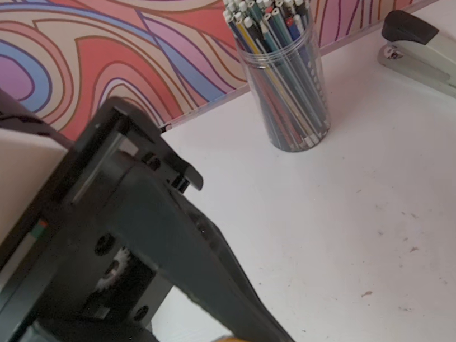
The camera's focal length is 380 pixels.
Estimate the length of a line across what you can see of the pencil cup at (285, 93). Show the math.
Real size: about 7.6 cm
Opposite edges: (259, 102), (322, 82)
Size in pixels = sqrt((322 - 259)^2 + (102 - 82)^2) = 66 px
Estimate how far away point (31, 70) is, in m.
0.554
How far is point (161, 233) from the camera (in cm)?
11.5
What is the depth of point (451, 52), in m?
0.427
